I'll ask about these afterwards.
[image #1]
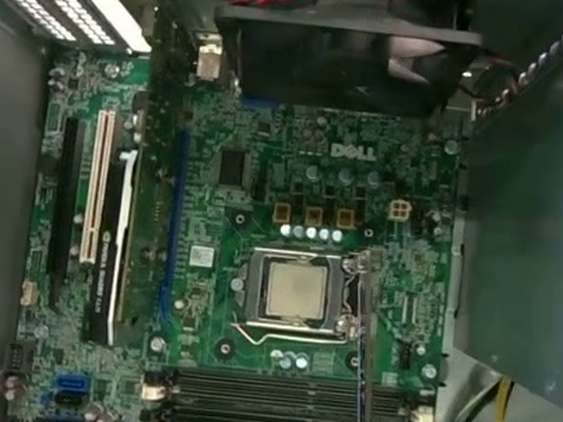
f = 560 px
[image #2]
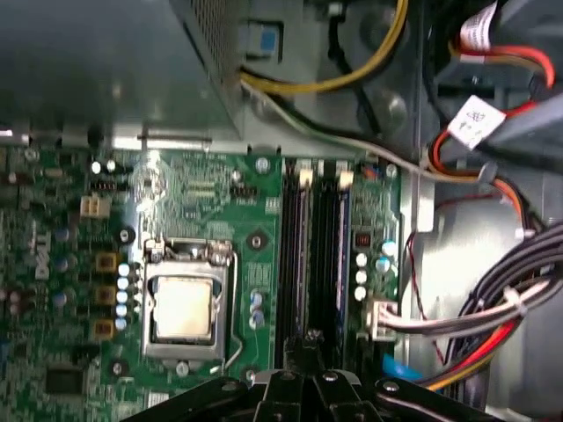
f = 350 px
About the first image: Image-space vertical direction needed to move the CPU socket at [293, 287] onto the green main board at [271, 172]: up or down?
up
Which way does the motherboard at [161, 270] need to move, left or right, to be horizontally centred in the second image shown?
right
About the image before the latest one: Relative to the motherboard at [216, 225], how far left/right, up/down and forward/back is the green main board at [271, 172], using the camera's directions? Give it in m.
0.032 metres to the right; 0.031 metres up; 0.003 metres forward
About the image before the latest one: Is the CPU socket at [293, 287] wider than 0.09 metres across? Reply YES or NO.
NO
